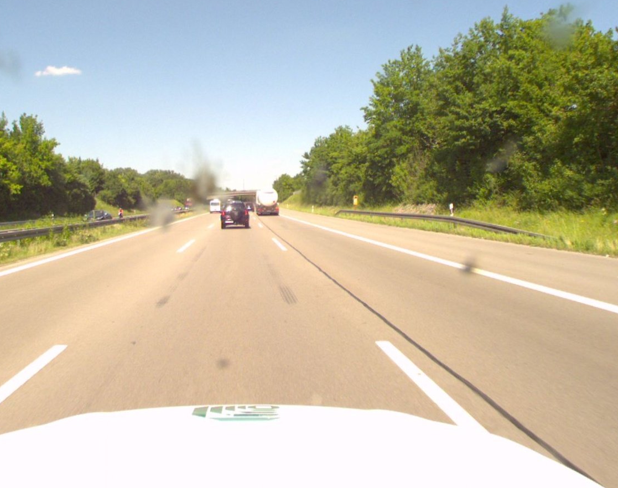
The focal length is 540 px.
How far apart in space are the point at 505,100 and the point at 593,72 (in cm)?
786

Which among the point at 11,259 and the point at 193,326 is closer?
the point at 193,326

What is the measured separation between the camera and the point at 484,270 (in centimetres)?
1228

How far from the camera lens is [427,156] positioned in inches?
1912

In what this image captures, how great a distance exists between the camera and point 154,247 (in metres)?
19.5

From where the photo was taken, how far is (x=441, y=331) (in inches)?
262

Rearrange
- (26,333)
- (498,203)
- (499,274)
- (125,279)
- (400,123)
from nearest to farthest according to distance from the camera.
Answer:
1. (26,333)
2. (125,279)
3. (499,274)
4. (498,203)
5. (400,123)

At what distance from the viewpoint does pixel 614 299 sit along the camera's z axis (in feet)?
28.8

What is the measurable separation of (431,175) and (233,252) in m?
28.0

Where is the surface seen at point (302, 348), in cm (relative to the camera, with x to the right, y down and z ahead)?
(-12, 108, 583)

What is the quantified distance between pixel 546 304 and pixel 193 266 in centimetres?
781

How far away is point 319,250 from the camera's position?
697 inches

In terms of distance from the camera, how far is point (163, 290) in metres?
9.46

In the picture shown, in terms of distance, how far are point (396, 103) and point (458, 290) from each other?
142 ft

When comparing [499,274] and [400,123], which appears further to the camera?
[400,123]

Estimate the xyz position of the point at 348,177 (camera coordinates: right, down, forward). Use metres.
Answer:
(4.43, -8.22, 67.98)

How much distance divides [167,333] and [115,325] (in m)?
0.93

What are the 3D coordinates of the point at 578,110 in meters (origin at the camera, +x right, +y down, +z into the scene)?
(11.67, -5.90, 25.50)

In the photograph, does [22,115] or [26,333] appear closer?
[26,333]

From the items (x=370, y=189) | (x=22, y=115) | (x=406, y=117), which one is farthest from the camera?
(x=22, y=115)

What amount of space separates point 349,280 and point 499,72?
77.9ft

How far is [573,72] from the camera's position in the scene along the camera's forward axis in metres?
22.5

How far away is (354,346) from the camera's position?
5901 mm
